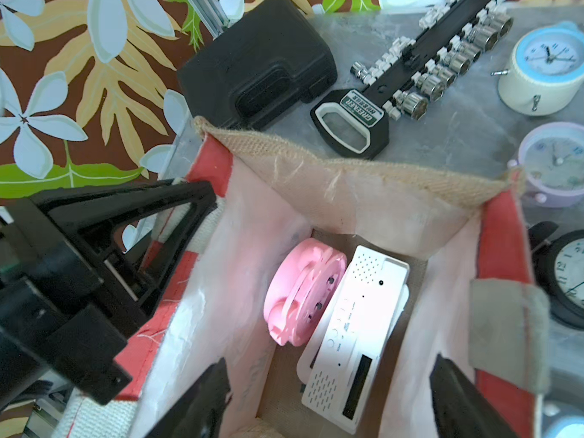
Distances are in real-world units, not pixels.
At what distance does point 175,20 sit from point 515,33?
59.5cm

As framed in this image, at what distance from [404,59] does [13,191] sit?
0.568 metres

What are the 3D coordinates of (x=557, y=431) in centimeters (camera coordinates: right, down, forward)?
(21.8, 16.2, 21.4)

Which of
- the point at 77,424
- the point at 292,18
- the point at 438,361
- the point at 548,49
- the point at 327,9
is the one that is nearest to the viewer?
the point at 438,361

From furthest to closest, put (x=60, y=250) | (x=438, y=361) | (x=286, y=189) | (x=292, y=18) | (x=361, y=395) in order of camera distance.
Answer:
(x=292, y=18) > (x=361, y=395) > (x=286, y=189) > (x=60, y=250) > (x=438, y=361)

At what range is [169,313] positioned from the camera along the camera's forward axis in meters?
0.193

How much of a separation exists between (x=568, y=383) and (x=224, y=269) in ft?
1.107

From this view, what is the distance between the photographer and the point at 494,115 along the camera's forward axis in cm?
35.0

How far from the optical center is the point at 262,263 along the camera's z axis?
0.908 ft

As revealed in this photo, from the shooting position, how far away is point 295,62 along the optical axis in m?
0.422

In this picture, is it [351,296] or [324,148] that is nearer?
[351,296]

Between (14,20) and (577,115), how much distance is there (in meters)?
0.705

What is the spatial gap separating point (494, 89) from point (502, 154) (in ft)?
0.307

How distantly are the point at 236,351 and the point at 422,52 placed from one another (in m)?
0.439

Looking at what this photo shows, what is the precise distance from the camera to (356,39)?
476mm

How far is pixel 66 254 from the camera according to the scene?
11.3 centimetres

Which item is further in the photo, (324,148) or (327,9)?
(327,9)

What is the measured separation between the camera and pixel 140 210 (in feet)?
0.504

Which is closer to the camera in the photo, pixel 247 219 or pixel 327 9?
pixel 247 219

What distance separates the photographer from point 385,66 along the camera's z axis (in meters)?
0.421

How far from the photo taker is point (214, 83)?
47.5 centimetres

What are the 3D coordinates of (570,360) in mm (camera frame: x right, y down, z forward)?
(274, 130, 255)

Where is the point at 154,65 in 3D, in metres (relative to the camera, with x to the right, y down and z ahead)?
(-0.252, -0.269, 0.567)
